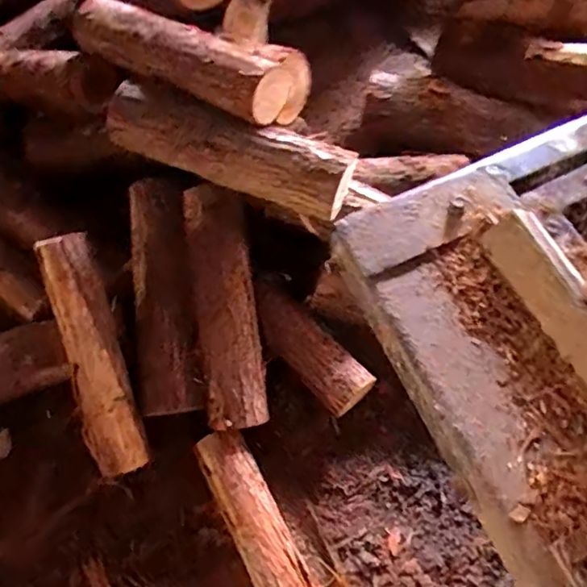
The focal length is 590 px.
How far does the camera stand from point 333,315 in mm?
1293

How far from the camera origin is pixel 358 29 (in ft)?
5.708

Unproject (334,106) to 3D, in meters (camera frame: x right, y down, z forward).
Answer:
(0.113, -0.521, 1.633)

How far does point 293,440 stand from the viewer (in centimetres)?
124.9

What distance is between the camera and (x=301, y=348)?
4.021 ft

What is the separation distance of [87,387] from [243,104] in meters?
0.630

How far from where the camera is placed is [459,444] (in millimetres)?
414

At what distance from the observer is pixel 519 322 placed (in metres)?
0.447

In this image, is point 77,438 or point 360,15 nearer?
point 77,438

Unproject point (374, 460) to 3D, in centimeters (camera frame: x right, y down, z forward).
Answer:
(17.3, 35.7, 125.3)

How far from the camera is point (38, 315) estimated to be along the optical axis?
4.135 feet

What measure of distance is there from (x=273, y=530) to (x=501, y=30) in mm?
1258

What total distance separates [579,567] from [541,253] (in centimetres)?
21.7

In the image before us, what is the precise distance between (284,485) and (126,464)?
327 mm

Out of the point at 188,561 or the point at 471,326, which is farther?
the point at 188,561

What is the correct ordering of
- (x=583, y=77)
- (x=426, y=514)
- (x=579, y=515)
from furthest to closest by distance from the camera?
(x=583, y=77), (x=426, y=514), (x=579, y=515)

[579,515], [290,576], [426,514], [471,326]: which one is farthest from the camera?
[426,514]

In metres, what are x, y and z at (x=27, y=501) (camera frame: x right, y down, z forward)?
(-0.544, 0.427, 1.202)

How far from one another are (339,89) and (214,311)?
2.651 ft

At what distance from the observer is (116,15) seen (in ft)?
3.887

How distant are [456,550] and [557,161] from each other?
925 mm

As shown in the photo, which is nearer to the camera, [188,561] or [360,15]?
[188,561]

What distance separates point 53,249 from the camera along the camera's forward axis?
1.116 m
